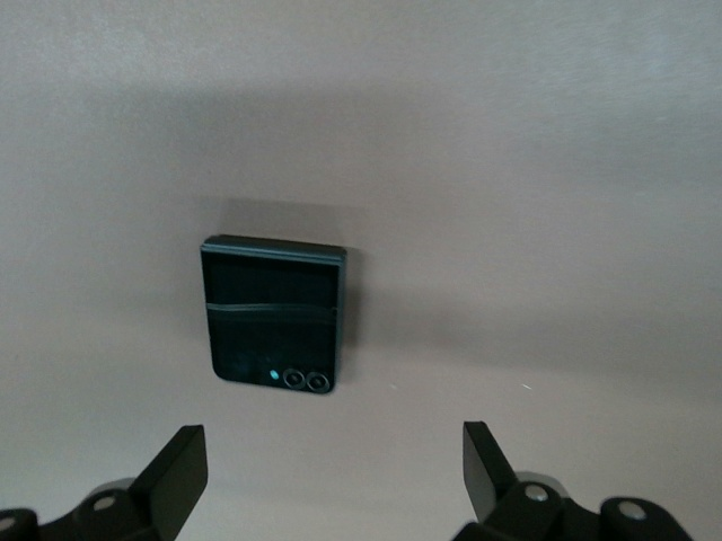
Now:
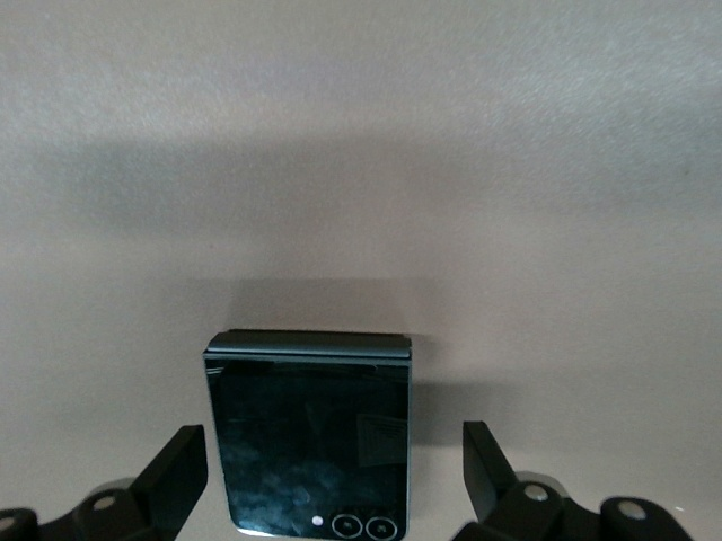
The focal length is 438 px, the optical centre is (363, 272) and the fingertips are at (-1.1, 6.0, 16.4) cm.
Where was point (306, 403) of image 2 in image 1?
[271, 289]
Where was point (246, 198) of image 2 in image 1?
[237, 139]
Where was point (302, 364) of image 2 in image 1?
[270, 260]
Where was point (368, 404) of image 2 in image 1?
[311, 290]
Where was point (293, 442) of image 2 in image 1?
[260, 317]
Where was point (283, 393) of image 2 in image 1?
[256, 281]
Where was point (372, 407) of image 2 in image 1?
[314, 293]
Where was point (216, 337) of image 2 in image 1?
[209, 238]
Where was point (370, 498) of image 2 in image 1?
[310, 359]
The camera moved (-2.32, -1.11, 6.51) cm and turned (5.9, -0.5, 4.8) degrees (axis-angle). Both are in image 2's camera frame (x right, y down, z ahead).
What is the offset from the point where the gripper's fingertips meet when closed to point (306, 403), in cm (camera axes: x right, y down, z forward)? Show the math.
Match in image 1: (271, 289)
Lens distortion: small
With the camera's turn undone = (271, 289) rotated by (-5.9, 0.5, -4.8) degrees = (278, 342)
Parallax in y = 342 - 403 = -61 px
Pixels from centre = 342 - 272 = 70 px
Depth = (focal length * move down - pixels from centre * move ahead) / parallax = (438 * (-1.11) - 70 * 6.51) / (-61) = (-486.18 - 455.7) / (-61) = -941.88 / (-61) = 15.4 cm
Right of the camera = (x - centre x) * depth / focal length = (306 - 363) * 15.4 / 438 = -2.0 cm
Down from the camera = (y - centre y) * depth / focal length = (403 - 272) * 15.4 / 438 = 4.6 cm
Offset = (right, down, depth) - fingertips = (-2.0, 4.6, 15.4) - (-1.1, 6.0, 16.4) = (-0.9, -1.4, -1.0) cm
Between the fingers? maybe
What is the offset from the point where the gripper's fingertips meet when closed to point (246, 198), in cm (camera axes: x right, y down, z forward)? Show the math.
Match in image 1: (237, 139)
Lens distortion: small, but there's too little parallax to triangulate reliably
Depth ~ 14.7 cm
Right of the camera = (x - centre x) * depth / focal length = (246 - 363) * 14.7 / 438 = -3.9 cm
Down from the camera = (y - centre y) * depth / focal length = (198 - 272) * 14.7 / 438 = -2.5 cm
Offset = (right, down, depth) - fingertips = (-3.9, -2.5, 14.7) - (-1.1, 6.0, 16.4) = (-2.8, -8.5, -1.7) cm
Between the fingers? no
